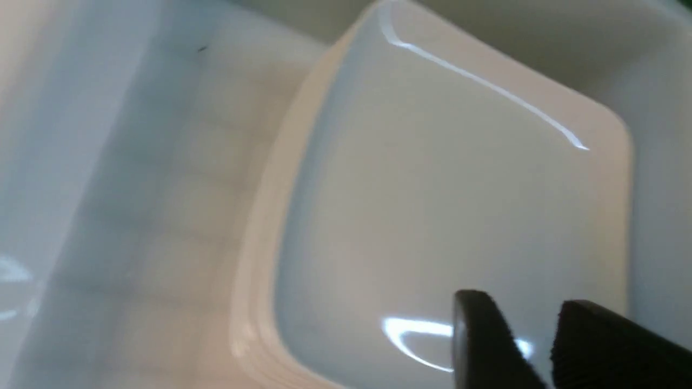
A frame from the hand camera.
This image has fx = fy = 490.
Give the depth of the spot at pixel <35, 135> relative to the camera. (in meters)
0.28 meters

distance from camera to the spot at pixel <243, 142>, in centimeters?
33 centimeters

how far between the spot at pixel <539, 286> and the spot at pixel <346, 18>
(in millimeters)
231 millimeters

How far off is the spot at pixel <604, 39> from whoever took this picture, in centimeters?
35 centimeters

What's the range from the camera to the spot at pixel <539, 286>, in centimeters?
30 centimeters

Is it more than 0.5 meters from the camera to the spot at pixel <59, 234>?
no

